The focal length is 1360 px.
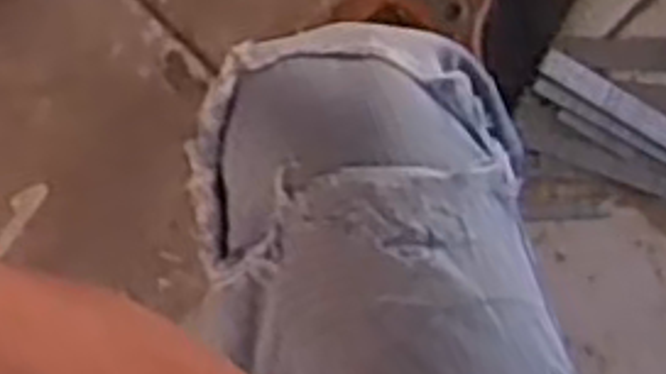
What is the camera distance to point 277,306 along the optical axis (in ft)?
1.78

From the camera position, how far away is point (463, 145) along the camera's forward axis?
560 mm

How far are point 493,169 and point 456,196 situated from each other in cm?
3.0

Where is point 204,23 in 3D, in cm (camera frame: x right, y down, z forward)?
(-8.2, -10.6, 88.3)

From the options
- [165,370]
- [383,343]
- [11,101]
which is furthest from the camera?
[11,101]

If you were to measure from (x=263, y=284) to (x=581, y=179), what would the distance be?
1.241ft

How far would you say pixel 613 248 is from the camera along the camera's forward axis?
0.87 metres

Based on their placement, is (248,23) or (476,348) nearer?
(476,348)

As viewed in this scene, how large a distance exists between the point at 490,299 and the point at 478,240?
2.4 cm

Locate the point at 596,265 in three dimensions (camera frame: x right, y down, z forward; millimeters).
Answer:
(169, 51, 868)

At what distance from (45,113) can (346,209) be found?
0.39 m

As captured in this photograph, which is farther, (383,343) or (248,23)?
(248,23)

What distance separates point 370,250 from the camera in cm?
53.0

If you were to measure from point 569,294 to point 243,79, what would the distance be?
1.271 ft

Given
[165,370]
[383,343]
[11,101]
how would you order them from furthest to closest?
[11,101]
[383,343]
[165,370]

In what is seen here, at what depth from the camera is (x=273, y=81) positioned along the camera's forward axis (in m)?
0.54

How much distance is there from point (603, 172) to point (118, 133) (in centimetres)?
31.0

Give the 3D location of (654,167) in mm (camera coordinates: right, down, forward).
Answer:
(209, -12, 873)

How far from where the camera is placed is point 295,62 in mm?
546

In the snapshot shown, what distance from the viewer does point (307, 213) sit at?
532 mm

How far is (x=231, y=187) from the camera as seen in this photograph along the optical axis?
55.0 centimetres

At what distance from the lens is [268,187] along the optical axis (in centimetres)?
53.8

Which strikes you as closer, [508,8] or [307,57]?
[307,57]
